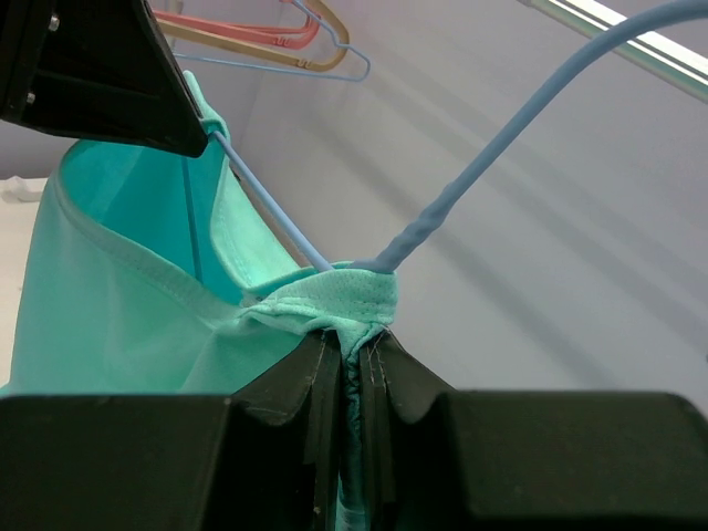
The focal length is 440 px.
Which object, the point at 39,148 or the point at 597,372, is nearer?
the point at 597,372

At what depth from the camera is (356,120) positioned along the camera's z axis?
0.718m

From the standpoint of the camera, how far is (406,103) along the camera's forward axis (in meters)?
0.650

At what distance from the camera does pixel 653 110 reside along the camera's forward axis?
0.444 metres

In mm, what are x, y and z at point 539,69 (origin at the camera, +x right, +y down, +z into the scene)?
(225, -232, 514)

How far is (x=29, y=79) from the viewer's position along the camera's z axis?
0.149m

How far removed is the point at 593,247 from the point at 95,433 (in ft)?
1.843

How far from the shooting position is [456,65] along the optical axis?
1.919ft

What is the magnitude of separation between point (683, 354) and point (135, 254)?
532 mm

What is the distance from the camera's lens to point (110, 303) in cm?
21.7

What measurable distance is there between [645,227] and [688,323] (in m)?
0.109

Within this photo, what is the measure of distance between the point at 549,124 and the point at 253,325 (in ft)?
1.615

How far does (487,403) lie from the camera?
3.3cm

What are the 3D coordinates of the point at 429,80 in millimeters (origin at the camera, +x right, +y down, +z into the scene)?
(113, -261, 617)

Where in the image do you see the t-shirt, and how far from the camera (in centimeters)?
[332, 293], 12.1 centimeters

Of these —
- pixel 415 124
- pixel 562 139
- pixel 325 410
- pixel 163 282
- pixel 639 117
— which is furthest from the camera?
pixel 415 124

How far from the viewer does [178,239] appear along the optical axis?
257mm

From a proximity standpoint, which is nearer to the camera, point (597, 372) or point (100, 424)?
point (100, 424)
